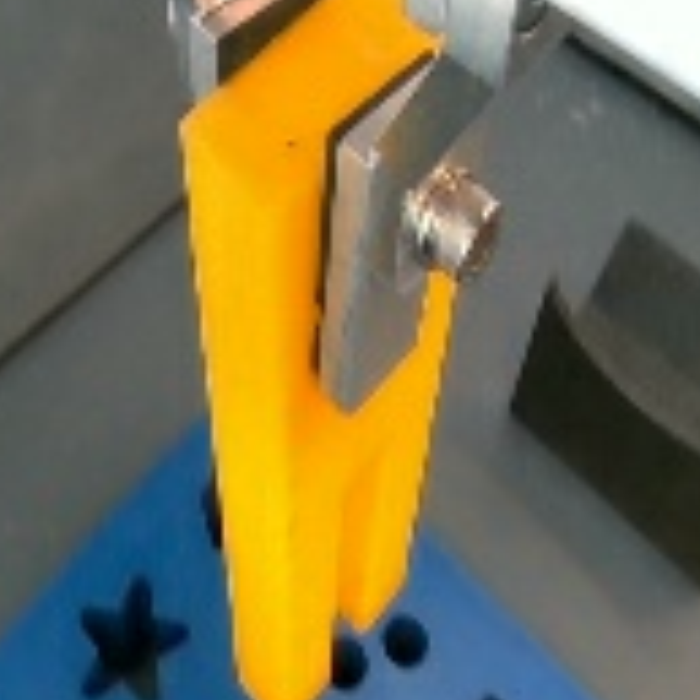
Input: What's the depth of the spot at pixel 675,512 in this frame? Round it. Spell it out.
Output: Forty-two centimetres
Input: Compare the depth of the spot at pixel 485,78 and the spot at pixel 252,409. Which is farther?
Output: The spot at pixel 252,409
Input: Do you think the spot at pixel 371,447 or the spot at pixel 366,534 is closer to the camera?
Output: The spot at pixel 371,447
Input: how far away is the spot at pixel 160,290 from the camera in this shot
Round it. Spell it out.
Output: Forty-nine centimetres
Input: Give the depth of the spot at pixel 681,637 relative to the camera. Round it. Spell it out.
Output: Forty-two centimetres
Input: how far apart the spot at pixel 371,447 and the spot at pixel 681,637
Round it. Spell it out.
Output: Twenty-nine centimetres
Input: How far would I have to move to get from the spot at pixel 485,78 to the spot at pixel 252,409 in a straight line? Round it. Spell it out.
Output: Six centimetres
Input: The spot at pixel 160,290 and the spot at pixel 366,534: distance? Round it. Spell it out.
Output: Thirty centimetres
